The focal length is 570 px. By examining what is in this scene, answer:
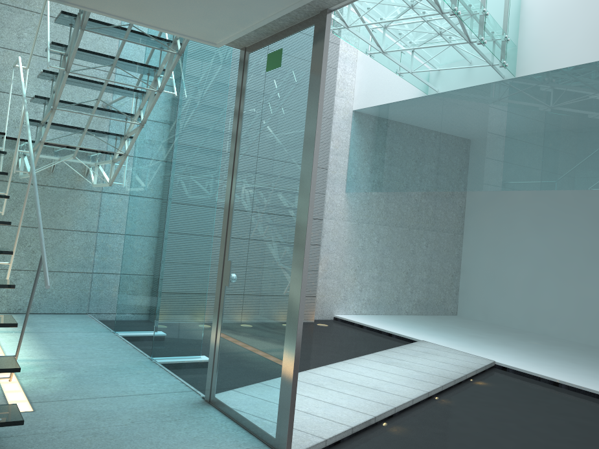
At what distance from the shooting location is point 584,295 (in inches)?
279

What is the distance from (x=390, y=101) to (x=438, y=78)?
0.76 metres

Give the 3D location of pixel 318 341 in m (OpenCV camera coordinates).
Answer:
(0.19, 1.16, 5.76)

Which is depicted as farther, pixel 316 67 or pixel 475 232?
pixel 475 232

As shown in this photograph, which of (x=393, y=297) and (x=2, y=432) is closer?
(x=2, y=432)

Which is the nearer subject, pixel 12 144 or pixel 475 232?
pixel 12 144

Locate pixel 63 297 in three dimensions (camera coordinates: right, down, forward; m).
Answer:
(-2.28, 0.71, 5.53)

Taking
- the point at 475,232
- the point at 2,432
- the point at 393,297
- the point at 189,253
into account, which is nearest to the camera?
the point at 2,432

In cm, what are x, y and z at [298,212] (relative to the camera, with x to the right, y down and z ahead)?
(-1, -6, 268)

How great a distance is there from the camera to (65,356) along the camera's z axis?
397cm

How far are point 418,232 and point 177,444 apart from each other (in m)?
6.02

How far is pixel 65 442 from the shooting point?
251 centimetres

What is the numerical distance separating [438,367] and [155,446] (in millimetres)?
2871

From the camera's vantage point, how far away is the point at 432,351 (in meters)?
5.52

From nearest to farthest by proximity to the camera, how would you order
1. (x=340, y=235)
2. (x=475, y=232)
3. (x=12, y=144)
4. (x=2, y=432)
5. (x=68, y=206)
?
(x=2, y=432)
(x=12, y=144)
(x=68, y=206)
(x=340, y=235)
(x=475, y=232)

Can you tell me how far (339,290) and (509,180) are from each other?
280 centimetres

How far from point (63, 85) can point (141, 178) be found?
3.66ft

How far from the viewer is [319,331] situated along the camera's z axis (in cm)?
637

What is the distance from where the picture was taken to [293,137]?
9.11ft

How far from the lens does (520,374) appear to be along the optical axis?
5118 millimetres

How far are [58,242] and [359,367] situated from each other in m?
3.08

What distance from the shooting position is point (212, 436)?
9.05ft

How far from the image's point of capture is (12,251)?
3.20m
